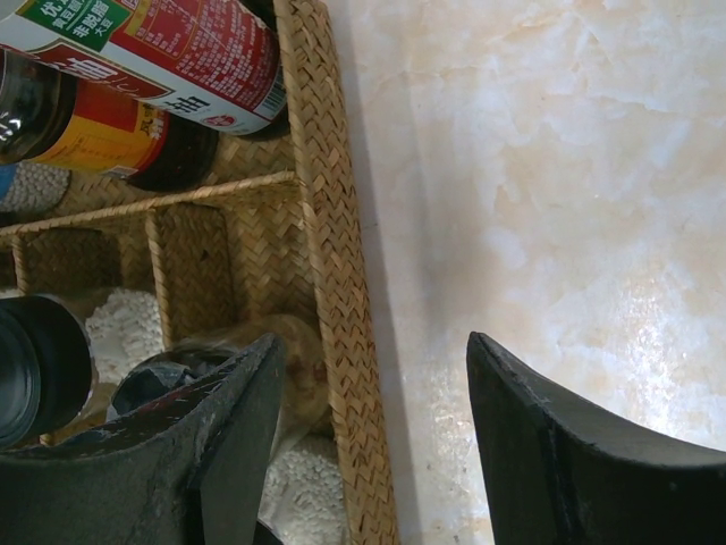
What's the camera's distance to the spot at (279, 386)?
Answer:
14.3 centimetres
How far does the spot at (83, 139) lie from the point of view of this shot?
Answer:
21.5 centimetres
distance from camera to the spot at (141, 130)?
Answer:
23.8 centimetres
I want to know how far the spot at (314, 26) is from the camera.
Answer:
24.0 centimetres
